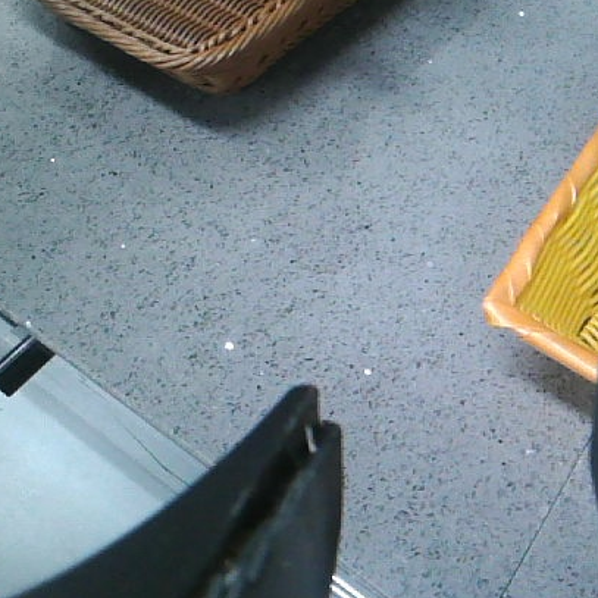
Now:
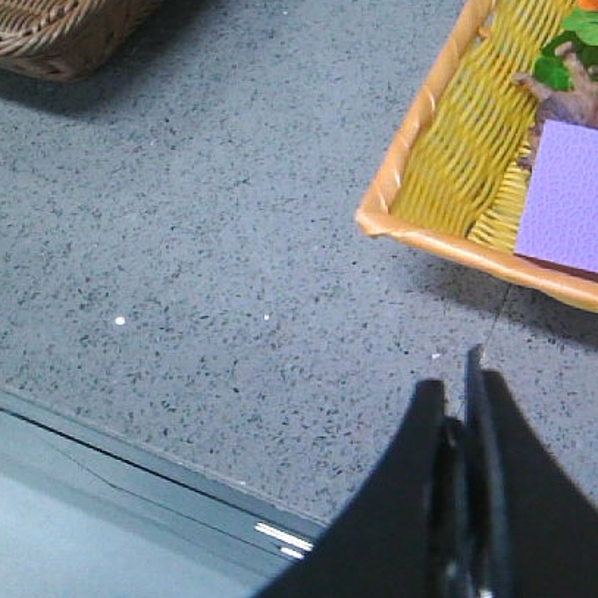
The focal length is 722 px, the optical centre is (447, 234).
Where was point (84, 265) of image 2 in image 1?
[204, 282]
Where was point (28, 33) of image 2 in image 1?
[196, 51]
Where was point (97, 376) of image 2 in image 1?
[199, 398]
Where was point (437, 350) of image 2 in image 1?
[531, 445]
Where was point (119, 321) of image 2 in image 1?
[228, 346]
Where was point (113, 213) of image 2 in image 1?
[239, 235]
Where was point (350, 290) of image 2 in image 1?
[453, 361]
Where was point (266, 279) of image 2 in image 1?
[373, 333]
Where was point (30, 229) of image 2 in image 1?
[159, 236]
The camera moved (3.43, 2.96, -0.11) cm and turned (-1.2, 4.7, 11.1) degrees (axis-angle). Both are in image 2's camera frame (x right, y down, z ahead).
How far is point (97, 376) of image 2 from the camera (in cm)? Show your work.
Same point in image 1: (199, 398)
Lens distortion: small
Corrected for the turn = (199, 398) rotated by (1.2, -4.7, -11.1) degrees = (169, 438)
Parallax in x = 169 - 97 = 72 px
Pixels from centre = 169 - 447 = -278 px
Depth = (focal length * move right - pixels from centre * move ahead) / parallax = (722 * 3.43 - (-278) * (-0.11)) / 72 = (2476.46 - 30.58) / 72 = 2445.88 / 72 = 34.0 cm
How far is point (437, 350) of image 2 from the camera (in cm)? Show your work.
Same point in image 1: (531, 445)
Lens distortion: small
Corrected for the turn = (531, 445) rotated by (1.2, -4.7, -11.1) degrees = (508, 413)
Parallax in x = 508 - 437 = 71 px
Pixels from centre = 508 - 447 = 61 px
Depth = (focal length * move right - pixels from centre * move ahead) / parallax = (722 * 3.43 - 61 * (-0.11)) / 71 = (2476.46 - (-6.71)) / 71 = 2483.17 / 71 = 35.0 cm
